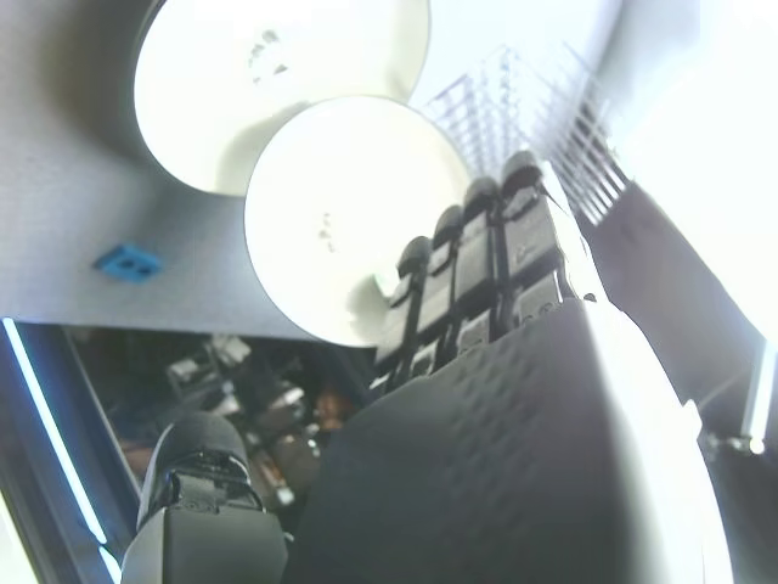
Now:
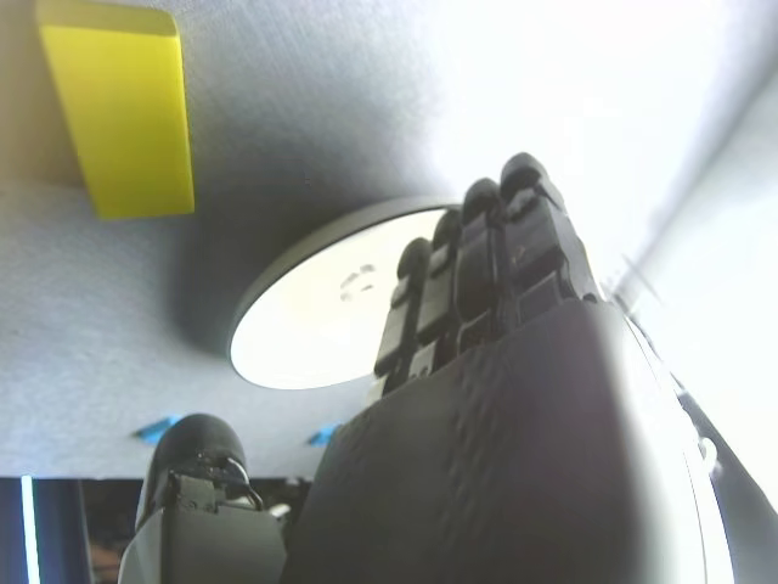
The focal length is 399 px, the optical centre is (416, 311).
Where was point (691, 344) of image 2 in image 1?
[653, 149]
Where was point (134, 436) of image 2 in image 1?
[93, 268]
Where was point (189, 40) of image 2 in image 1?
out of view
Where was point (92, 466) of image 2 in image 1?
[64, 308]
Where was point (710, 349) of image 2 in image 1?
[672, 149]
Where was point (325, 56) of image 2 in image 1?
out of view
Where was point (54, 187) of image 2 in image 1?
out of view
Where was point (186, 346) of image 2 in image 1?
[103, 142]
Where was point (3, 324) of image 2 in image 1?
out of view
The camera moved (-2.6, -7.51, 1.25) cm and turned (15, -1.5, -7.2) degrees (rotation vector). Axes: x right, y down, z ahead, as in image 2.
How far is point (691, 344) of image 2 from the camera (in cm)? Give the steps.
Same point in image 1: (653, 149)
Lens distortion: small
Without the rotation = (653, 149) rotated by (-15, 1.5, 7.2) degrees = (664, 289)
Shift in y = 289 - 344 = -55 px
Pixels from centre = 289 - 311 = -22 px
Depth = (focal length * move down - pixels from centre * move ahead) / shift = (399 * (-7.51) - (-22) * 1.25) / (-55) = (-2996.49 - (-27.5)) / (-55) = -2968.99 / (-55) = 54.0 cm
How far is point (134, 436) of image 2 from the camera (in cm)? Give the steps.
Same point in image 1: (93, 268)
Lens distortion: small
Without the rotation = (93, 268) rotated by (-15, 1.5, 7.2) degrees = (113, 334)
Shift in y = 334 - 436 = -102 px
Pixels from centre = 334 - 311 = 23 px
Depth = (focal length * move down - pixels from centre * move ahead) / shift = (399 * (-7.51) - 23 * 1.25) / (-102) = (-2996.49 - 28.75) / (-102) = -3025.24 / (-102) = 29.7 cm
